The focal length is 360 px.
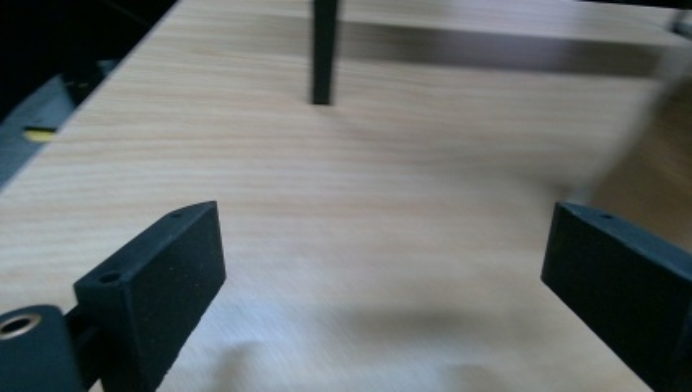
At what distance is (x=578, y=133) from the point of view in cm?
20.2

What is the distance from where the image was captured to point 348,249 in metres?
0.130

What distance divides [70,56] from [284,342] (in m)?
1.212

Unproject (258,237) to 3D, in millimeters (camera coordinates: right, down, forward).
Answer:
(-32, 15, 129)

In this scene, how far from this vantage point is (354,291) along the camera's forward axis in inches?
4.64

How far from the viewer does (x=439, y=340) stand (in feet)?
0.357

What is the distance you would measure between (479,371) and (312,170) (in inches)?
3.89

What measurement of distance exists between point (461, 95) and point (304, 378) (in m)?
0.185

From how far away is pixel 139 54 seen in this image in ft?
0.714

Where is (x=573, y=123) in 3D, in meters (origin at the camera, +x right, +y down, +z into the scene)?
(0.135, -0.043, 0.209)

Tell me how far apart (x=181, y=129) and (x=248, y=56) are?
0.285 feet

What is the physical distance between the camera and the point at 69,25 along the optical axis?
0.915 meters

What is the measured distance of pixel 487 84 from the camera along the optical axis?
0.234 m

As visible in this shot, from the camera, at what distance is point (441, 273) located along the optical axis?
12.6 cm

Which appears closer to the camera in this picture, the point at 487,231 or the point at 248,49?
the point at 487,231

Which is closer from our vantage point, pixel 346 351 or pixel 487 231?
pixel 346 351

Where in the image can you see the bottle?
[652, 139]

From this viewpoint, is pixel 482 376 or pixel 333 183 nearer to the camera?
pixel 482 376
